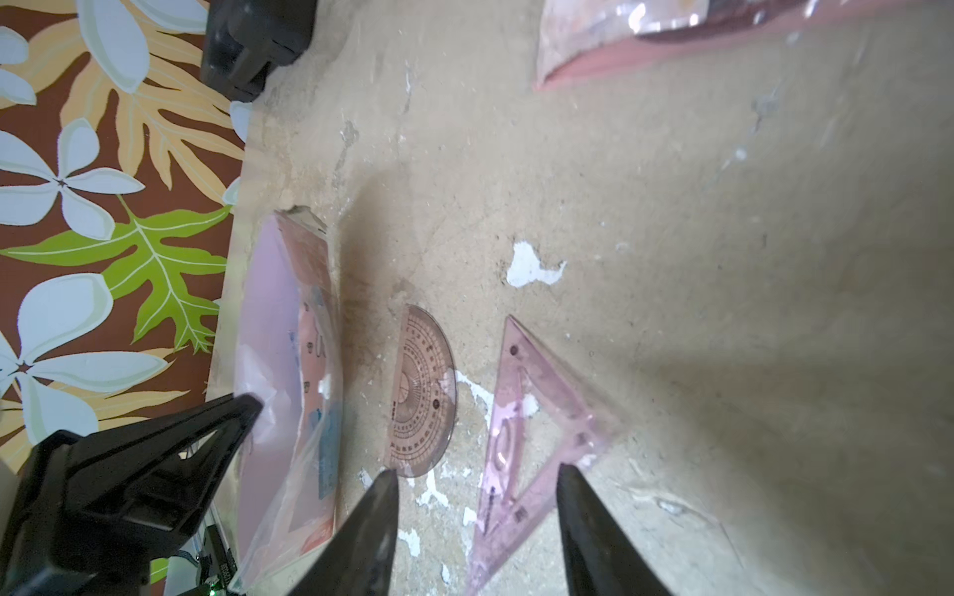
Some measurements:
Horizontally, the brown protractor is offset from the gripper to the left.
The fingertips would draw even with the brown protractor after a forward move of 0.094 m.
